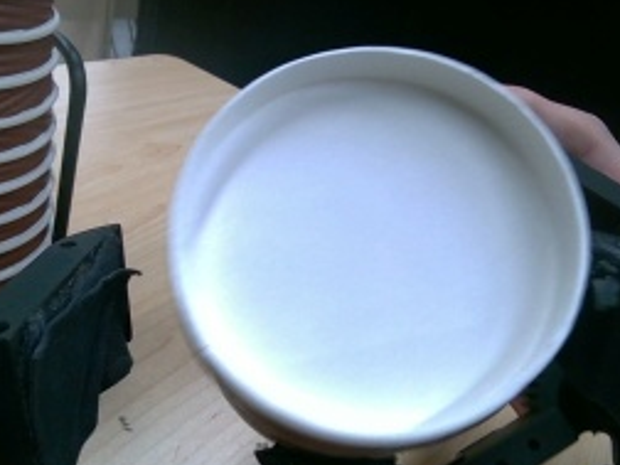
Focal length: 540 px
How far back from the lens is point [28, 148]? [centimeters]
20.2 centimeters
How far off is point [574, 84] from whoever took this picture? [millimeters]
931 millimeters
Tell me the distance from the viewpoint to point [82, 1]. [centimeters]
174.2 centimeters
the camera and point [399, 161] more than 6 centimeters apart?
yep
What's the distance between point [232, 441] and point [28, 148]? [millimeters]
148 millimeters
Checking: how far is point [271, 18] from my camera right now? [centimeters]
128.2 centimeters
